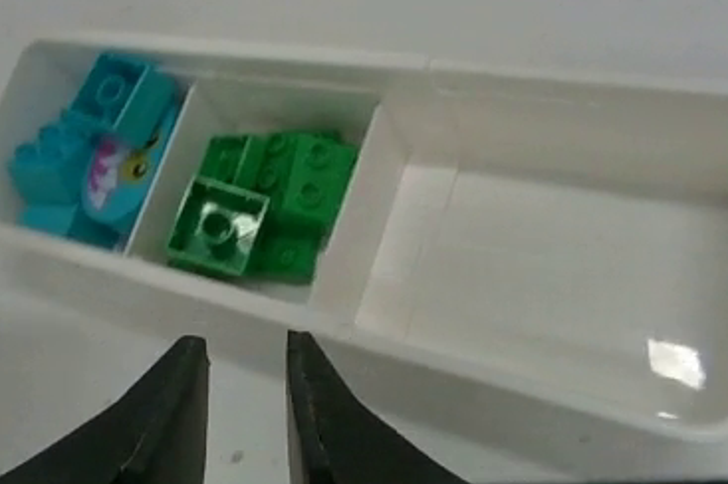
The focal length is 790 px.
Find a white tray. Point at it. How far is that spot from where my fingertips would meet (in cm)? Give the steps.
Where the fingertips would meet: at (246, 351), depth ~ 14.9 cm
White tray: at (568, 242), depth ~ 27.5 cm
Ahead = object depth - fingertip depth = 27.5 - 14.9 = 12.6 cm
Right of the fingertips ~ 10.9 cm
Down from the fingertips ~ -2.2 cm
Distance = sqrt(ahead**2 + right**2 + down**2) = sqrt(12.6**2 + 10.9**2 + (-2.2)**2) = 16.8 cm
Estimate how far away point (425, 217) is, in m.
0.302
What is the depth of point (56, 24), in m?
0.450
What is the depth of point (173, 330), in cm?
34.2
